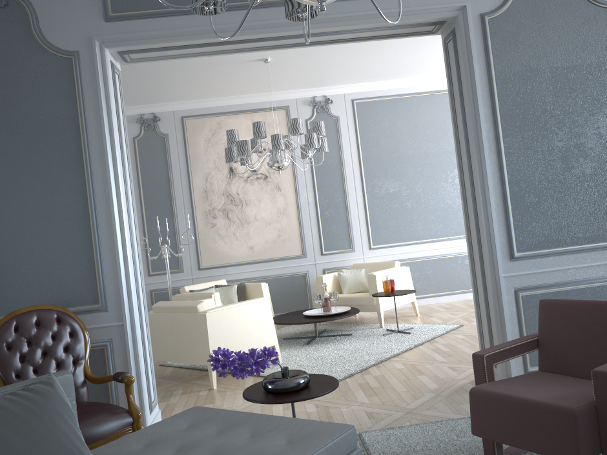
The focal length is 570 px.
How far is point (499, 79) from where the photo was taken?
3.31 meters

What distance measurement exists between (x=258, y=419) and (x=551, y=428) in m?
1.02

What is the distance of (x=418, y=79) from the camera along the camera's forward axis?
693 cm

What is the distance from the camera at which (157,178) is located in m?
6.76

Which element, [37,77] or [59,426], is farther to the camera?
[37,77]

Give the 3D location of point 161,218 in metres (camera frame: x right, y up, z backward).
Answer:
(-1.68, 0.11, -6.75)

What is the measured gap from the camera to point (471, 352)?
14.1 feet

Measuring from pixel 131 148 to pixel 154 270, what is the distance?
1466 mm

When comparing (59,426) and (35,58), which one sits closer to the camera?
(59,426)

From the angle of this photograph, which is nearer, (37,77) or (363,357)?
(37,77)

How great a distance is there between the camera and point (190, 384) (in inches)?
170

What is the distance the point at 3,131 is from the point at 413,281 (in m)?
4.99

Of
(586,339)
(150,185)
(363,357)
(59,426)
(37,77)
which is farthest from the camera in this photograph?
(150,185)

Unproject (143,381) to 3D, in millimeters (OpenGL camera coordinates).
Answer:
(-883, -849, -3166)

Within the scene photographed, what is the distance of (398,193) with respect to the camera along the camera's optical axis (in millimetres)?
6959

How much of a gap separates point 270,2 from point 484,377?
2271 mm

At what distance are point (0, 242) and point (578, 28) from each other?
3498 millimetres

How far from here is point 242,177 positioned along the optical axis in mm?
6831

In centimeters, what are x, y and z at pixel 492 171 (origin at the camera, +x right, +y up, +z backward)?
(109, 32, -330)

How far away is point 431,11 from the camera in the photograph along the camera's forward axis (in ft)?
10.8

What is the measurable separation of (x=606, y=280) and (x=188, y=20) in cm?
281

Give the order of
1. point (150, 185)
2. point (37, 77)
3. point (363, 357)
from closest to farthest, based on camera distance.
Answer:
1. point (37, 77)
2. point (363, 357)
3. point (150, 185)

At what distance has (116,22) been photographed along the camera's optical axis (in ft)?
10.4
